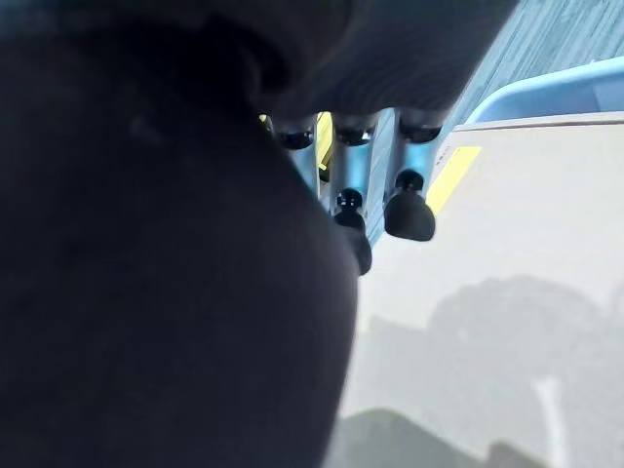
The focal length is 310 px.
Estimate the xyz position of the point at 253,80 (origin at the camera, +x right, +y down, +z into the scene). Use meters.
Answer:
(-0.009, -0.036, 0.064)

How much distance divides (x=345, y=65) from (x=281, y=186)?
0.117 feet

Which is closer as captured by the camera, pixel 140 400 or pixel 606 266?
pixel 140 400

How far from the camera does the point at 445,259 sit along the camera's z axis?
1.030ft

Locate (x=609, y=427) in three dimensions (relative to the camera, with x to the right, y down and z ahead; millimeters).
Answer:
(177, 100, 169)

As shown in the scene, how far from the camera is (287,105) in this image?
85 millimetres

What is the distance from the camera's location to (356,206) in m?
0.130

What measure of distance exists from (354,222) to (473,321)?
0.199m

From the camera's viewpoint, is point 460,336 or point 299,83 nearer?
point 299,83

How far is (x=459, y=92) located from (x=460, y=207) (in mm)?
276

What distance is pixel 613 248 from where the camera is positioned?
0.672ft

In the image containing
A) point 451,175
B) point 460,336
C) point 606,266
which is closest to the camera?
point 606,266

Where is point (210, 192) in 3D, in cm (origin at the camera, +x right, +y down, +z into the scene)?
(-1.5, -1.0, 5.3)

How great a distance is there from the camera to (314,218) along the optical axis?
0.213 ft

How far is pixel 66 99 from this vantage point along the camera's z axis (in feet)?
0.144

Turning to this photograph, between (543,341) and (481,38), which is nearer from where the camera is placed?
(481,38)

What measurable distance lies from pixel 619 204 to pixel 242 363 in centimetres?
29.0

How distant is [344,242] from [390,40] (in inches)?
1.76

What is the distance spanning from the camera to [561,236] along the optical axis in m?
0.235

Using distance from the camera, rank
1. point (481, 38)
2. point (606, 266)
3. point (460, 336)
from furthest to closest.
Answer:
point (460, 336) → point (606, 266) → point (481, 38)

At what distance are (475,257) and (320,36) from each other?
0.282 m

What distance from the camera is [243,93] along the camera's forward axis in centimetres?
6.1

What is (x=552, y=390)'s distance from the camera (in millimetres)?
199
